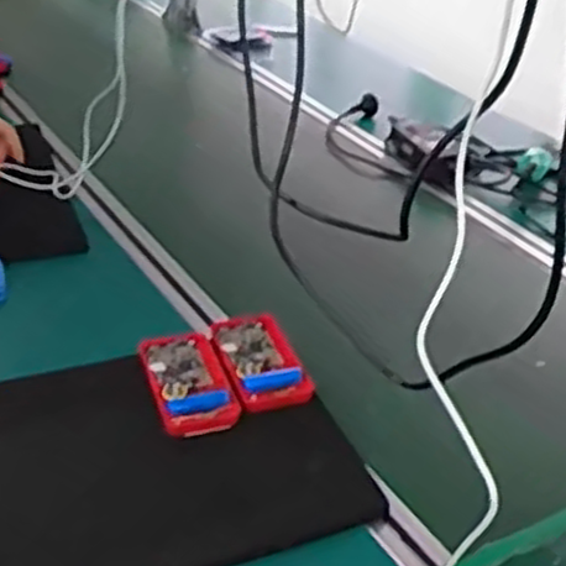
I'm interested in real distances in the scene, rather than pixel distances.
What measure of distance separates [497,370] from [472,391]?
37mm

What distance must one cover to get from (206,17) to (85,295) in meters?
0.967

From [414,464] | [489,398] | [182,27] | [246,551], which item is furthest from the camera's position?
[182,27]

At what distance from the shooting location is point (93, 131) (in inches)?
38.33

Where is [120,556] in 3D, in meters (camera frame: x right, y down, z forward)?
(-0.116, 0.195, 0.628)

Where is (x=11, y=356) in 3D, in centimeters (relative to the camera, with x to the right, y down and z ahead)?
(-26.8, 7.3, 87.7)

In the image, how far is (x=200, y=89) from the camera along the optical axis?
70.87 inches

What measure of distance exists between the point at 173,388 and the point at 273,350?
0.352 feet

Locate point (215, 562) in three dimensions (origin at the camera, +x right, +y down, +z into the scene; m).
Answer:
(-0.048, 0.200, 0.630)

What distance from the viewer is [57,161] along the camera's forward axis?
111.3 centimetres

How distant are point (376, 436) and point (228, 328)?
24.38 inches

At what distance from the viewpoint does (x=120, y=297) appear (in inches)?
37.01

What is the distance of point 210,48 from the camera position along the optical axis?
68.97 inches

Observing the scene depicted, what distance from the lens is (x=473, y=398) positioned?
1013 mm

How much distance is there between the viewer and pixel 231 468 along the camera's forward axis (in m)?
0.698

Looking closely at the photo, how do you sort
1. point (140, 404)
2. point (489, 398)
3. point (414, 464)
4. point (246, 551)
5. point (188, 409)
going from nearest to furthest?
1. point (246, 551)
2. point (188, 409)
3. point (140, 404)
4. point (489, 398)
5. point (414, 464)

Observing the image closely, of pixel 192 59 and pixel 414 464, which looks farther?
pixel 192 59

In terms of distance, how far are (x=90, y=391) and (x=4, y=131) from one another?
0.458 metres

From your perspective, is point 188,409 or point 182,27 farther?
point 182,27

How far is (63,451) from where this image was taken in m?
0.790

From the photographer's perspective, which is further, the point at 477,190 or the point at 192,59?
the point at 192,59

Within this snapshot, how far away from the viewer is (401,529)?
65.8 centimetres

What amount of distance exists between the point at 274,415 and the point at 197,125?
1178mm
